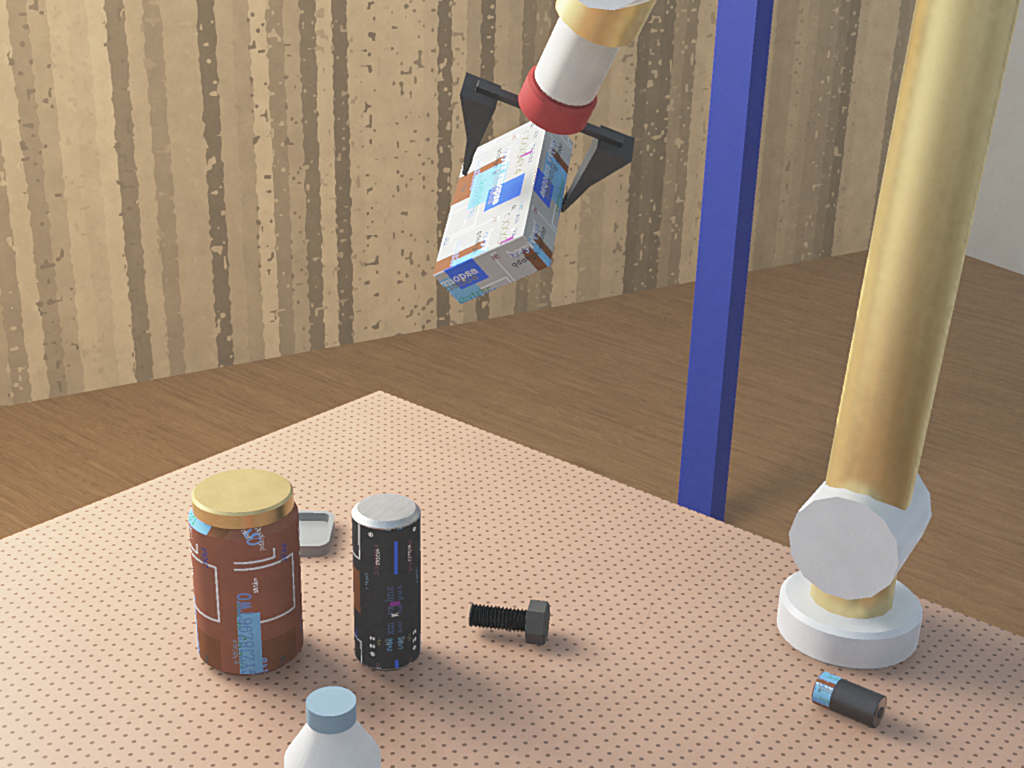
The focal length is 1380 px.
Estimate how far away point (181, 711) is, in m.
1.032
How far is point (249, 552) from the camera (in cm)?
102.8
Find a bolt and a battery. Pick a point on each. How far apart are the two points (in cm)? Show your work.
Bolt: at (515, 619), depth: about 112.5 cm
Battery: at (849, 699), depth: about 103.3 cm
Offset across the image: about 25.4 cm
Depth offset = 112.5 - 103.3 = 9.2 cm
Total distance = sqrt(offset across the image^2 + depth offset^2) = sqrt(25.4^2 + 9.2^2) = 27.0 cm
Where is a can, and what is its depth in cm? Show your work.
Location: (387, 581)
Opposite edges: (386, 494), (386, 670)
Size in pixels = 670 - 494 = 176 px
True size: about 14.0 cm
Distance = focal length * true size / size in pixels = 1380 * 14.0 / 176 = 109.8 cm
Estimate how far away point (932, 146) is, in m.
0.957
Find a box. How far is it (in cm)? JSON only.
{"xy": [504, 213], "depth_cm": 115.0}
